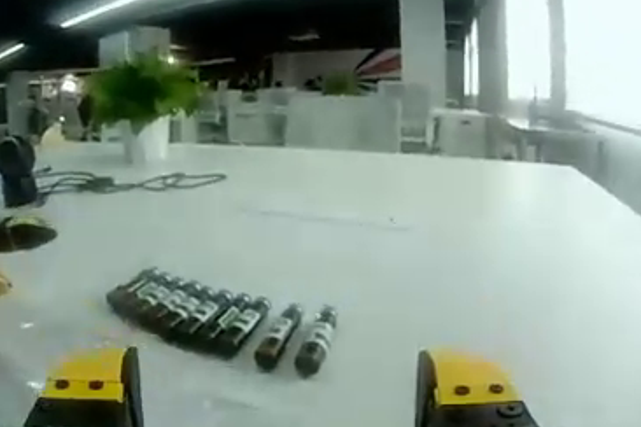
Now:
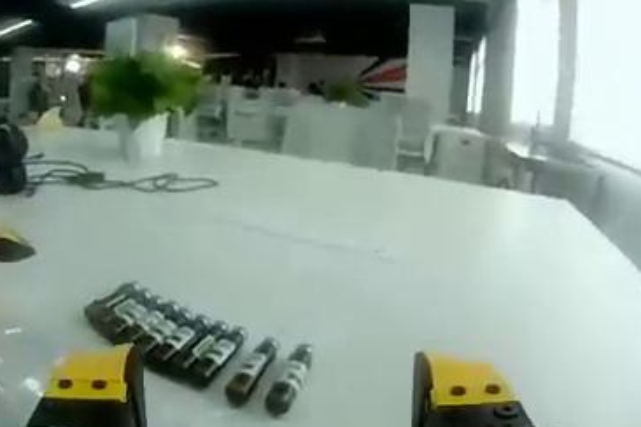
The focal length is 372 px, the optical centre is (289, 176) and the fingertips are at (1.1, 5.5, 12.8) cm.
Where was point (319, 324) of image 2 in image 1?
[340, 291]
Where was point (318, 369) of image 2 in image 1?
[343, 331]
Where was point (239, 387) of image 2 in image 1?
[268, 350]
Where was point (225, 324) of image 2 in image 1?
[247, 296]
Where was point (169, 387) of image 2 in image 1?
[194, 359]
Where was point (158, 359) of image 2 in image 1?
[184, 333]
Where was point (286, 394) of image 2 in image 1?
[315, 353]
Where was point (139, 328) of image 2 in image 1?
[162, 306]
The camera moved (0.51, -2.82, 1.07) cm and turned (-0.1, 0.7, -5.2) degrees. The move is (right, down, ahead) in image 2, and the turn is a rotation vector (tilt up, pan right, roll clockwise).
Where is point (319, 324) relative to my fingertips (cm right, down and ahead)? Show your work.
In image 1: (340, 291)
Lens distortion: too large to triangulate
Depth by eye ≈ 33.3 cm
Right of the camera ≈ 2.9 cm
Down from the camera ≈ 14.1 cm
From the fingertips = (right, down, depth) - fingertips = (2.9, 14.1, 33.3) - (1.1, 5.5, 12.8) = (1.8, 8.6, 20.5) cm
Between the fingers? no
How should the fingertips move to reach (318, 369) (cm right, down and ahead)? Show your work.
In image 1: (343, 331)
Lens distortion: too large to triangulate
Depth by eye ≈ 26.9 cm
Right of the camera ≈ 2.3 cm
Down from the camera ≈ 15.5 cm
From the fingertips = (right, down, depth) - fingertips = (2.3, 15.5, 26.9) - (1.1, 5.5, 12.8) = (1.2, 10.0, 14.1) cm
Between the fingers? no
